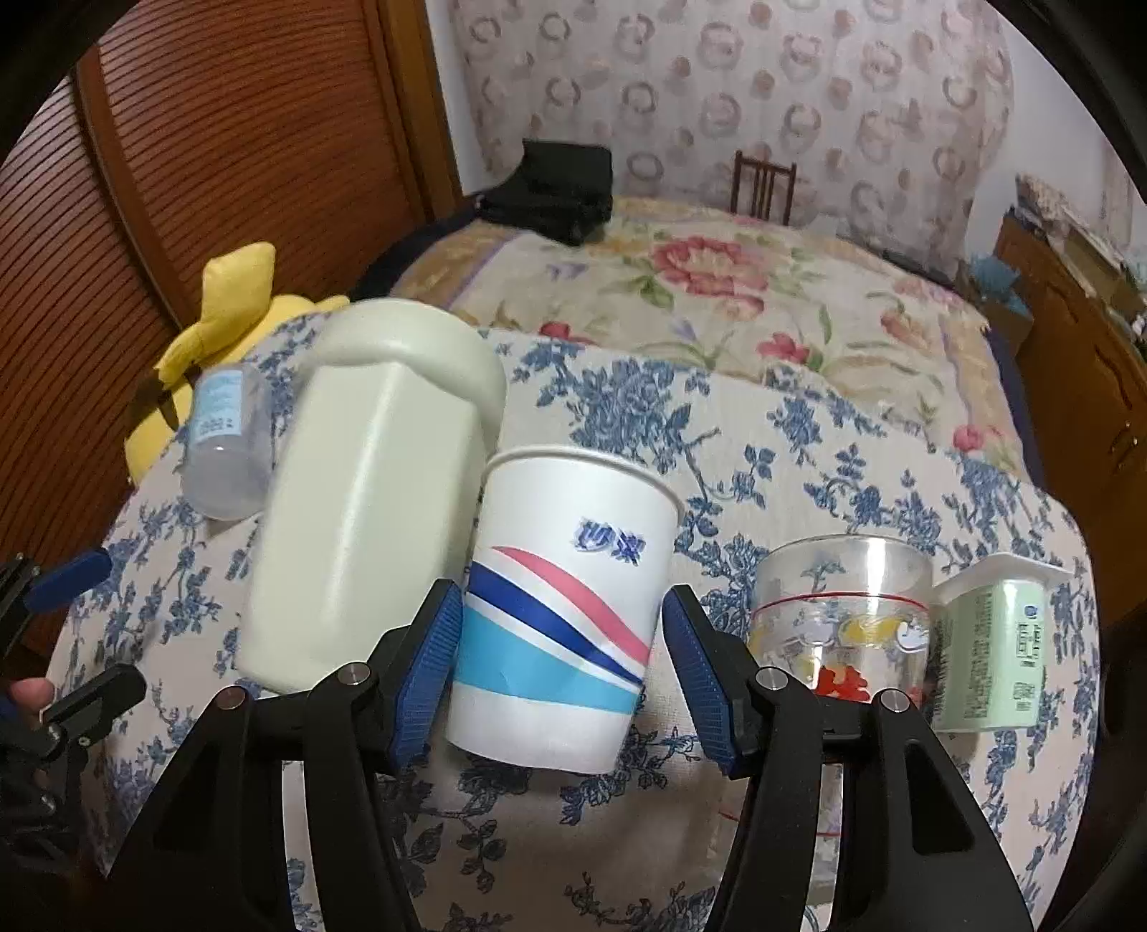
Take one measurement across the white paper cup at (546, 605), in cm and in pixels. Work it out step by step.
Real size: about 5.3 cm
Endpoints: (467, 592), (655, 625)
Apparent size = sqrt((655 - 467)^2 + (625 - 592)^2) = 191 px
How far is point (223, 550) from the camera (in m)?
0.19
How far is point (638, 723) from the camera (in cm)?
13.4
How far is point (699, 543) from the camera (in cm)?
17.3
